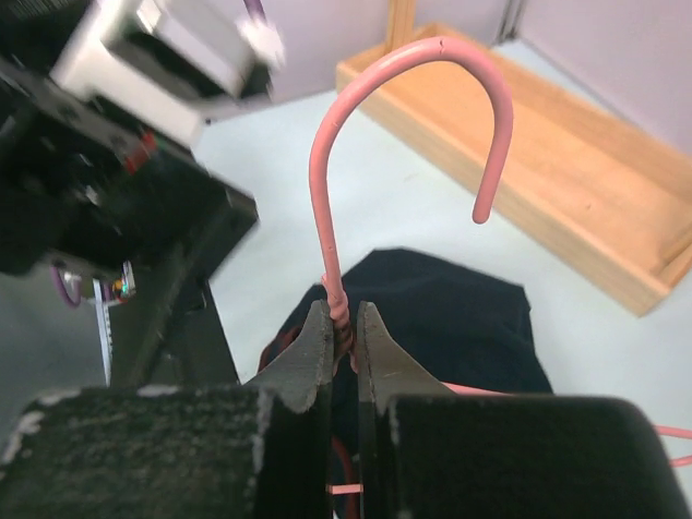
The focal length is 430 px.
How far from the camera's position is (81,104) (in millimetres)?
174

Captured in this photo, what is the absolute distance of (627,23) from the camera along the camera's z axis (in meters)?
0.671

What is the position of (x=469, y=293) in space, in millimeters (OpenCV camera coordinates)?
(125, 35, 431)

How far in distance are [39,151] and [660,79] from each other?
2.677ft

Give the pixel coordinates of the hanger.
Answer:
(322,215)

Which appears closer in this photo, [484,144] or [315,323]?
[315,323]

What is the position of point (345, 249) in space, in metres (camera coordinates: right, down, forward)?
(-0.001, -0.013, 0.550)

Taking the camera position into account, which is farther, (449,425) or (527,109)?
(527,109)

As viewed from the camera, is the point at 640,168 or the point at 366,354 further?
the point at 640,168

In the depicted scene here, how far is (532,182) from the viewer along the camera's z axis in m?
0.610

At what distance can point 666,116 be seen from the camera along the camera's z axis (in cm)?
66.6

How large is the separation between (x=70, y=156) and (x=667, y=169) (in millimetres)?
707

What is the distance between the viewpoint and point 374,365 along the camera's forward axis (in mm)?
88

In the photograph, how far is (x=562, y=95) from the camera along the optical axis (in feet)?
2.170

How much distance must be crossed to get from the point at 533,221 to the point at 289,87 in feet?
1.611

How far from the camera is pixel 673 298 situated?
50.5cm

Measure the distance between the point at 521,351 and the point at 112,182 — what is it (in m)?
0.352

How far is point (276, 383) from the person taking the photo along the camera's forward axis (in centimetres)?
7.8
